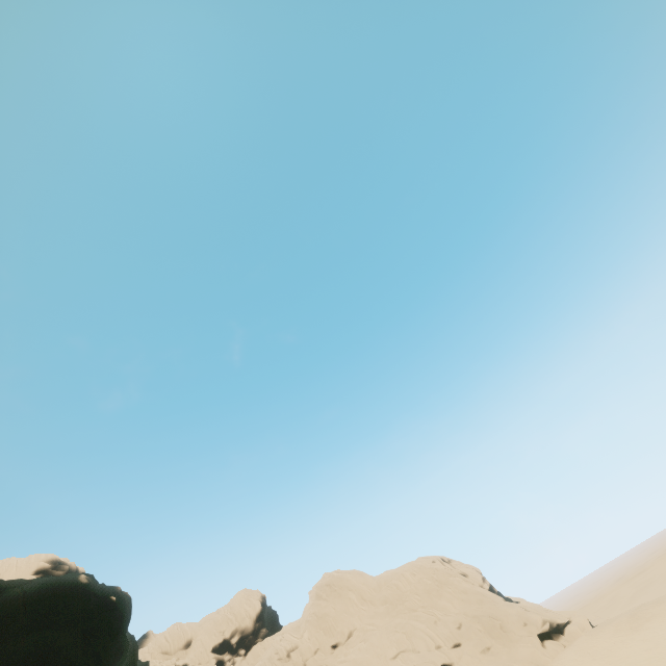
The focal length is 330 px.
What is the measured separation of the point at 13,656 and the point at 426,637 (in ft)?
171

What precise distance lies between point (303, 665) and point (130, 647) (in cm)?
4719

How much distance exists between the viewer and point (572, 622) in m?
45.3

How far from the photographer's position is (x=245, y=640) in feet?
220

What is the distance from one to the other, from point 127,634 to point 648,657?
45800mm

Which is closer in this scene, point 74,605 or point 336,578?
point 74,605

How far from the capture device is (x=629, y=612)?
4166 cm

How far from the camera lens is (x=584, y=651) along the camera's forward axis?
37625mm

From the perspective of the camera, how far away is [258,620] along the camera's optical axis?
236 feet

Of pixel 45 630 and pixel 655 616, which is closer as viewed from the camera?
pixel 45 630

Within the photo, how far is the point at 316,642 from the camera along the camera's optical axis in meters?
57.3

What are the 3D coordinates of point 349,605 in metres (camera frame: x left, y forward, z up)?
(-2.95, 61.00, -49.85)

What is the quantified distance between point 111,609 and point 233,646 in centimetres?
6486

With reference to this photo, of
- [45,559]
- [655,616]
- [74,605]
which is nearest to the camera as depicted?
[74,605]

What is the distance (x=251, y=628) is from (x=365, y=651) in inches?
1249

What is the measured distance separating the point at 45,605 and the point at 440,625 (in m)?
53.6

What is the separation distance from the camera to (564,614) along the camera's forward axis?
48062mm

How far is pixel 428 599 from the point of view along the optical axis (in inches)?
2156

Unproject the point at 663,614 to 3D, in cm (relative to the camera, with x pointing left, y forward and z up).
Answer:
(-3550, 3578, -3025)

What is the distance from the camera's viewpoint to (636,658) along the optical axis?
3200cm

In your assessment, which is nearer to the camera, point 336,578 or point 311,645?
point 311,645

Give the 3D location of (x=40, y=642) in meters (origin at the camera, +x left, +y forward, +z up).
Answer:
(13.62, 15.48, -14.40)

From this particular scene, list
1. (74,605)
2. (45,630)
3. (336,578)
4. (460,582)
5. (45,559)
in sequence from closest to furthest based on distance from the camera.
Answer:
(45,630) → (74,605) → (460,582) → (336,578) → (45,559)
